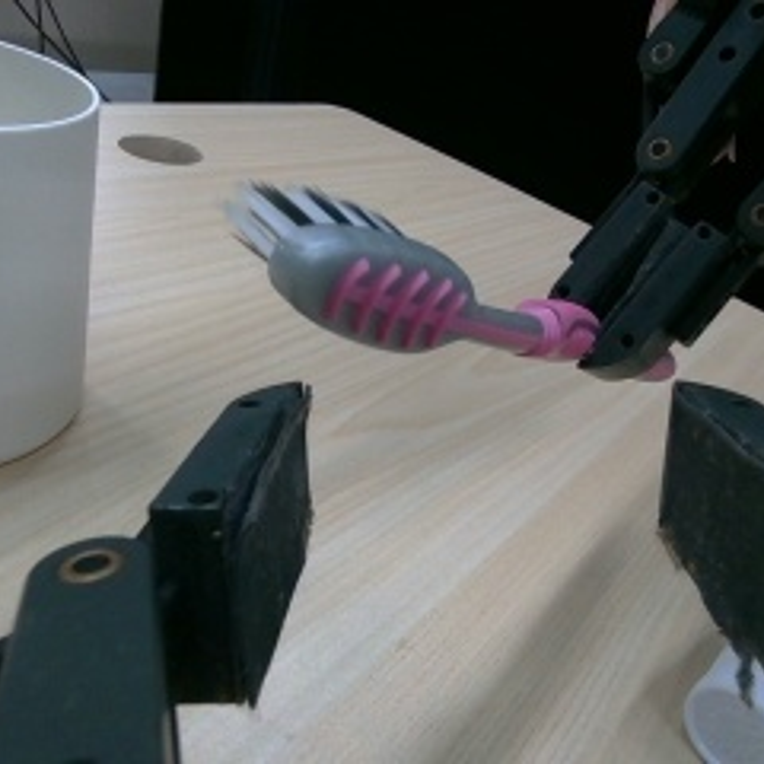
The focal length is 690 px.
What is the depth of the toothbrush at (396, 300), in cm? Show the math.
Real span ≈ 1.3 cm
Opposite edges: (377, 344), (422, 246)
Span in the image = √((422 - 377)² + (344 - 246)²) = 108 px
Distance from the camera = focal length × real span / span in the image = 690 × 1.3 / 108 = 8.3 cm
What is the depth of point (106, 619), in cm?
5.7
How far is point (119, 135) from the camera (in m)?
0.422
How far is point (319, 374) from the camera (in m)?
0.272
